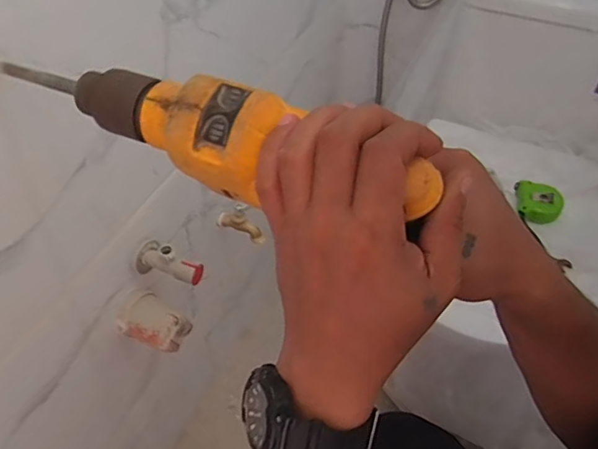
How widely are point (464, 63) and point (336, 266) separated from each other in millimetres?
798

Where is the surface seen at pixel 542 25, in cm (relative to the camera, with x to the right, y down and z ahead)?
(39.2, -32.1, 80.4)

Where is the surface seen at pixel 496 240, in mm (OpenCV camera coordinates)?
(115, 10, 291)

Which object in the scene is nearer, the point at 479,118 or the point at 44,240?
the point at 44,240

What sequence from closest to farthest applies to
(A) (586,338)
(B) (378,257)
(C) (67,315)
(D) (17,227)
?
(B) (378,257) < (A) (586,338) < (D) (17,227) < (C) (67,315)

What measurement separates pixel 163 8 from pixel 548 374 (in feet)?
1.64

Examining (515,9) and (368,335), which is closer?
(368,335)

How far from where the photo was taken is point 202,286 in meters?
0.88

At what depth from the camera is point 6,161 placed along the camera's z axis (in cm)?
40.4

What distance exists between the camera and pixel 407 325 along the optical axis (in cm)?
23.9

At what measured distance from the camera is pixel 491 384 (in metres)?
0.71

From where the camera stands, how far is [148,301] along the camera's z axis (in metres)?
0.64

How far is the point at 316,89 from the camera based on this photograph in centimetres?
92.6

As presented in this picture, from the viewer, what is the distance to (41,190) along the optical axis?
45.2cm

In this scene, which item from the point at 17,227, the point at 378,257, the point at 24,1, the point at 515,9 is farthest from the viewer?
the point at 515,9

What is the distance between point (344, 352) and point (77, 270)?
0.39 meters

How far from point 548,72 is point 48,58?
786 millimetres

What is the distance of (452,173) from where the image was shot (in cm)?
25.9

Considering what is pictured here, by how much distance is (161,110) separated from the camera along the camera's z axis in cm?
28.5

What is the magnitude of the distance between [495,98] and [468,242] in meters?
0.75

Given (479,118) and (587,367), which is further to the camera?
(479,118)

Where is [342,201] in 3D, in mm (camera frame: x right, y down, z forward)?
(21, -11, 234)

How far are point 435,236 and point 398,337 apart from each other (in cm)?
5.5
